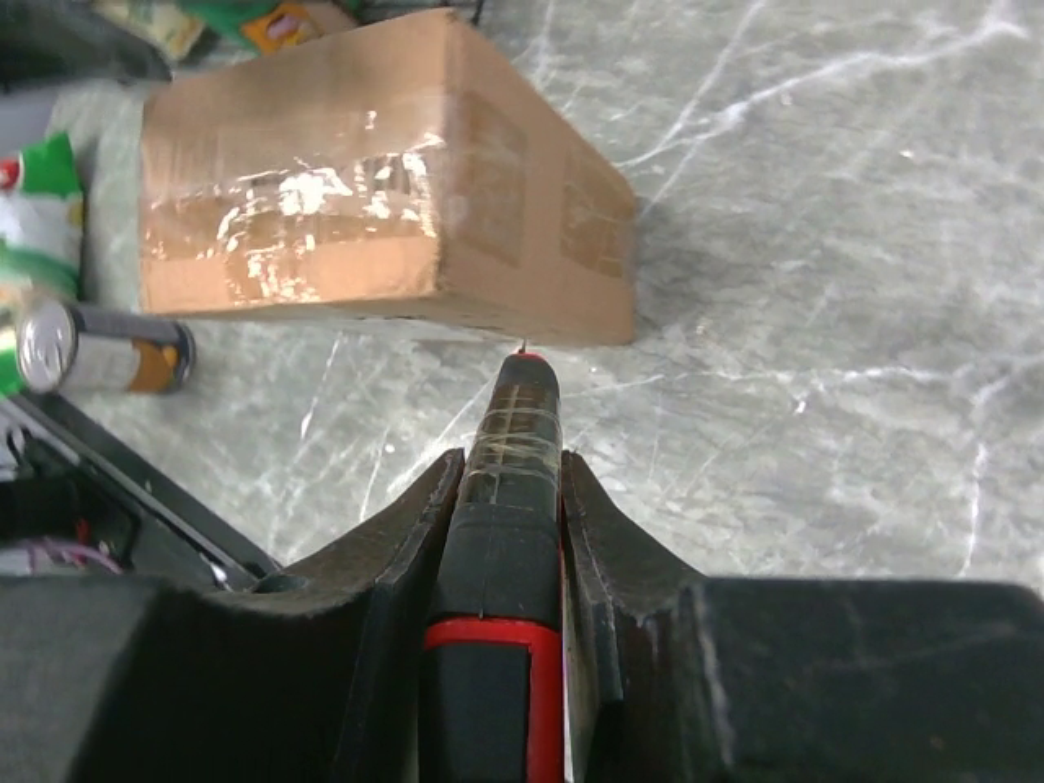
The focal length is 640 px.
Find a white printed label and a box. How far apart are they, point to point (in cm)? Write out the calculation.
White printed label: at (106, 362), depth ≈ 51.6 cm
Box: at (376, 170), depth ≈ 23.0 cm
Gap in the image plane ≈ 29.6 cm
Depth gap = 51.6 - 23.0 = 28.6 cm
Straight-line distance = √(gap in the image plane² + depth gap²) = √(29.6² + 28.6²) = 41.2 cm
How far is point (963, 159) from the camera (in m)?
0.344
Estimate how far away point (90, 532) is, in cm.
62.5
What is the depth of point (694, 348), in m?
0.398
